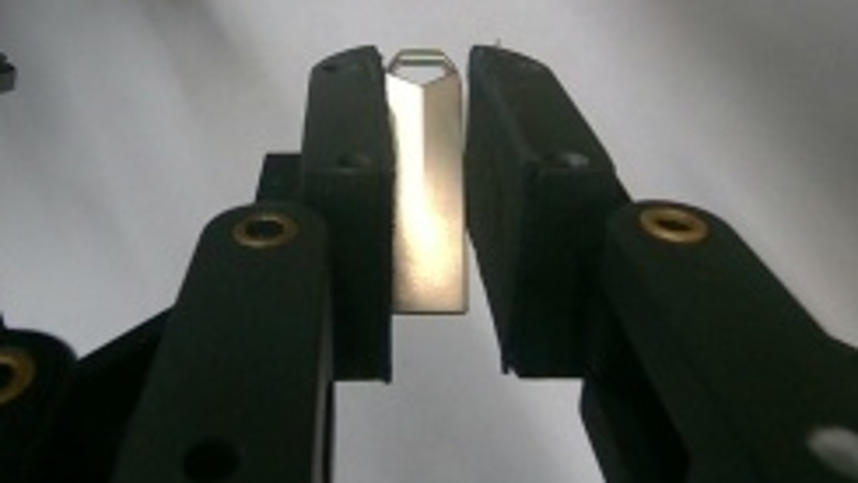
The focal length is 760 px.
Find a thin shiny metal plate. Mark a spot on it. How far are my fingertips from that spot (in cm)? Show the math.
Where the fingertips would meet: at (429, 187), depth ≈ 11.2 cm
Thin shiny metal plate: at (432, 183), depth ≈ 9.6 cm
Forward = object depth - fingertip depth = 9.6 - 11.2 = -1.6 cm
Right of the fingertips ≈ -0.1 cm
Down from the fingertips ≈ -0.2 cm
Total distance = √(forward² + right² + down²) = √((-1.6)² + (-0.1)² + (-0.2)²) = 1.6 cm
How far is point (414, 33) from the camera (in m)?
0.233
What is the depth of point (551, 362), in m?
0.087
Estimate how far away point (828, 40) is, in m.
0.195
